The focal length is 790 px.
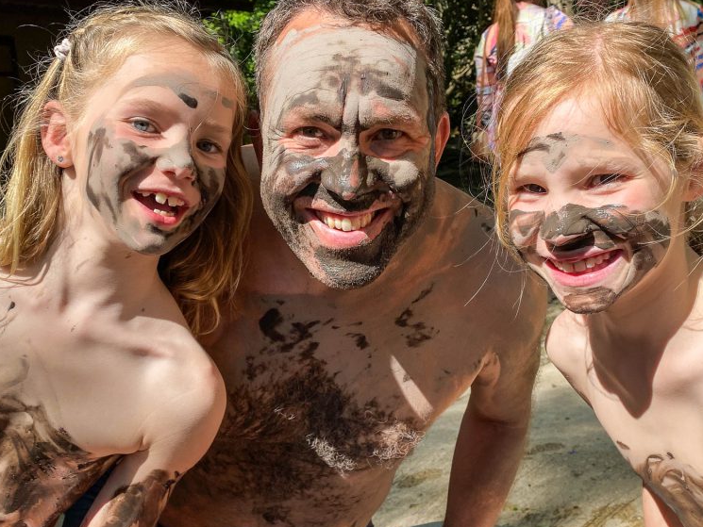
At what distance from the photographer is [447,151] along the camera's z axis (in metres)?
11.8

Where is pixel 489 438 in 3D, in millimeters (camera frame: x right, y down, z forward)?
(395, 504, 2295)

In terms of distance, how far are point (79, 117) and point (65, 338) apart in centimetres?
48

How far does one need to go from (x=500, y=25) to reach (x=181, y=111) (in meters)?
2.89

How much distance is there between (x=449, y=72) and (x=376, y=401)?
851 cm

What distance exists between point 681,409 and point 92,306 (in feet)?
3.96

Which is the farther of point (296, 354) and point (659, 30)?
point (296, 354)

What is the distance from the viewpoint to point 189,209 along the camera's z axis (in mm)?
1629

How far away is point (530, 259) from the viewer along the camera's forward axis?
5.08 feet

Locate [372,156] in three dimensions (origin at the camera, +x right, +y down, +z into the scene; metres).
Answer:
(0.04, -0.22, 1.64)

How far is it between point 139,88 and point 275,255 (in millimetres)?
504

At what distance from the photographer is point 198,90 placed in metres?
1.67

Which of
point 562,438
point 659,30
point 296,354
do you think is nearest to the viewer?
point 659,30

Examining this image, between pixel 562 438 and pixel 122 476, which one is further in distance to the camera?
pixel 562 438

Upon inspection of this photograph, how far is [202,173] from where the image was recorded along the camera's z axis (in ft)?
5.35

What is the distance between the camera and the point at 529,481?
10.9 ft

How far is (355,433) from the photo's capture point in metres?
1.94

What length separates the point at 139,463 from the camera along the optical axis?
5.42 ft

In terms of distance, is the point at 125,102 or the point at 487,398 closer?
the point at 125,102

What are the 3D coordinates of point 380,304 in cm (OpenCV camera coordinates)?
(7, 10, 193)

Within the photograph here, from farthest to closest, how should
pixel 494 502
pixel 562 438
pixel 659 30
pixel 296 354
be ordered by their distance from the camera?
pixel 562 438 → pixel 494 502 → pixel 296 354 → pixel 659 30

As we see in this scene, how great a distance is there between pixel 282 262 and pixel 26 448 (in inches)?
27.5

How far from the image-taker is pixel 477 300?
1997mm
